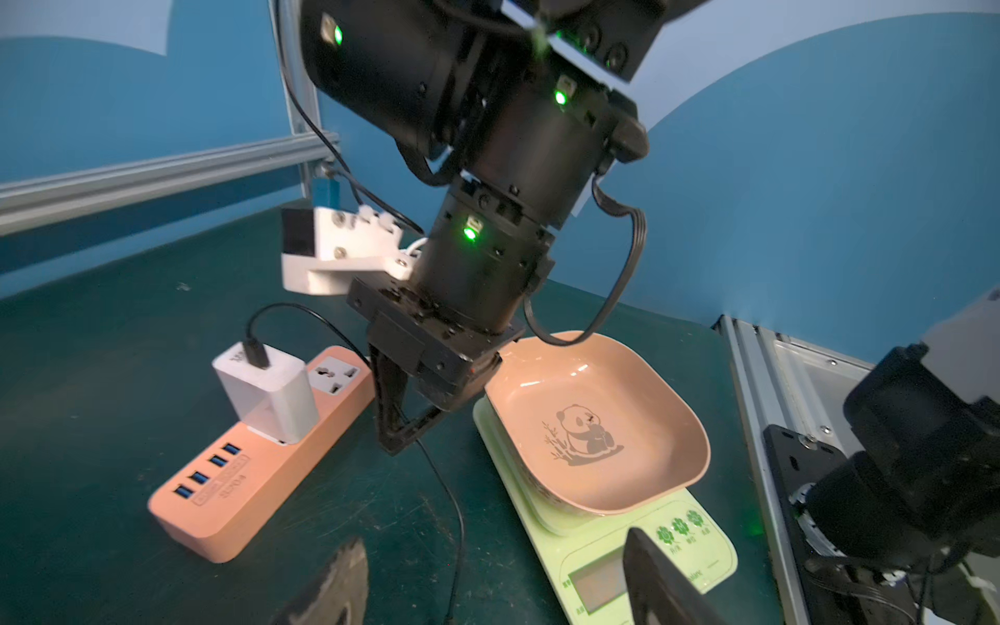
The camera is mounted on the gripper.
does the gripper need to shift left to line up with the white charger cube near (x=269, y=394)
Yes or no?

yes

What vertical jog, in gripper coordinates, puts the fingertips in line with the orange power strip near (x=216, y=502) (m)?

0.076 m down

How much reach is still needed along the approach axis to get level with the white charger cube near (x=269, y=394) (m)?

about 0.103 m

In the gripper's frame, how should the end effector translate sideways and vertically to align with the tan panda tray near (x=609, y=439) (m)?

0.087 m to the right and 0.093 m down

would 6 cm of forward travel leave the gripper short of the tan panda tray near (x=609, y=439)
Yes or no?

yes

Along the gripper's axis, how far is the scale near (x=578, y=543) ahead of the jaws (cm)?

about 8.0 cm

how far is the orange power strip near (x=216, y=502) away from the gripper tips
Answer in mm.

about 187 mm

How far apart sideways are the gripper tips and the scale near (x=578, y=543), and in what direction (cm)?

5.3 cm to the right

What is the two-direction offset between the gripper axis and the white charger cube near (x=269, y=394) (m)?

0.128 m to the left and 0.028 m down

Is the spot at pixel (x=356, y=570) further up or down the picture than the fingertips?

down

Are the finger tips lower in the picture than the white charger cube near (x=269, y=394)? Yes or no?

yes

